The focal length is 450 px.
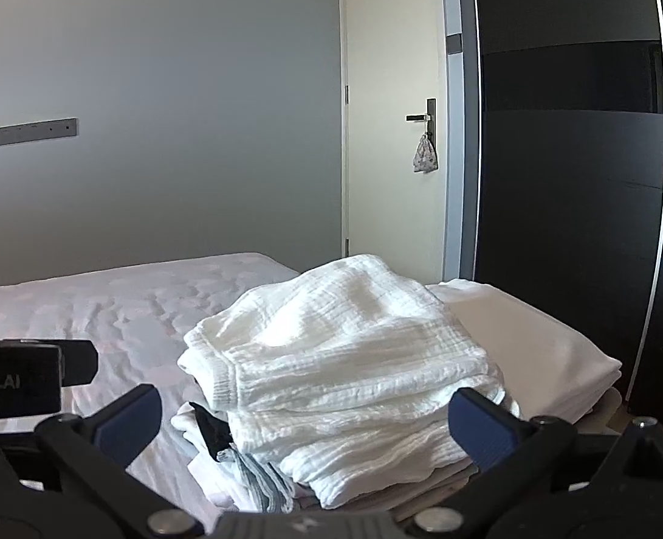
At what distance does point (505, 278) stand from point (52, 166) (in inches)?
85.92

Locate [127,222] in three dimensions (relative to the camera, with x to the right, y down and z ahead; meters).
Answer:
(-1.020, -0.241, 2.116)

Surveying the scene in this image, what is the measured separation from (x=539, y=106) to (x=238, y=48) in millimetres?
1584

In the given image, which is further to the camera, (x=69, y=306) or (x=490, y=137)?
(x=490, y=137)

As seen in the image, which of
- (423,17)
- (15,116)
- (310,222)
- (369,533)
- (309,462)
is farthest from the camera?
(310,222)

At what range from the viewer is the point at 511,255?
6.142 ft

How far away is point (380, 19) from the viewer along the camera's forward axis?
7.428 feet

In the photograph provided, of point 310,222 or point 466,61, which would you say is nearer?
point 466,61

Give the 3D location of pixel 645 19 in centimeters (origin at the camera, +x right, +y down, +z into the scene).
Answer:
(112.8, -88.5, 114.3)

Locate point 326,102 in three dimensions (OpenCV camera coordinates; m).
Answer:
(-0.021, -0.994, 2.593)

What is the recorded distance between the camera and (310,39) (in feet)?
8.08

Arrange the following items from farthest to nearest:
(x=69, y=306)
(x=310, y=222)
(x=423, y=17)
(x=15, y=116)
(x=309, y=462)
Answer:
(x=310, y=222) > (x=423, y=17) > (x=15, y=116) > (x=69, y=306) > (x=309, y=462)

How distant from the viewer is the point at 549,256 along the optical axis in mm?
1714

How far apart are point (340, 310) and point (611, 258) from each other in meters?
1.49

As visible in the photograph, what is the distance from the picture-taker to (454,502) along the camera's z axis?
6.2 cm

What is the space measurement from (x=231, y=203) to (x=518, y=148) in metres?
1.48

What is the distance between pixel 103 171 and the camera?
201.1 centimetres

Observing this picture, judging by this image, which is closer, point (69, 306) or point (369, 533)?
point (369, 533)

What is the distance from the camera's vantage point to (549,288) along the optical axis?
1734mm

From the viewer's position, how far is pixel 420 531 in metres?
0.06

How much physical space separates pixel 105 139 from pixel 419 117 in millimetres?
1566

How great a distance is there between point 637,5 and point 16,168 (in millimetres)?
2732

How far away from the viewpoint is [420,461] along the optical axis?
353 millimetres
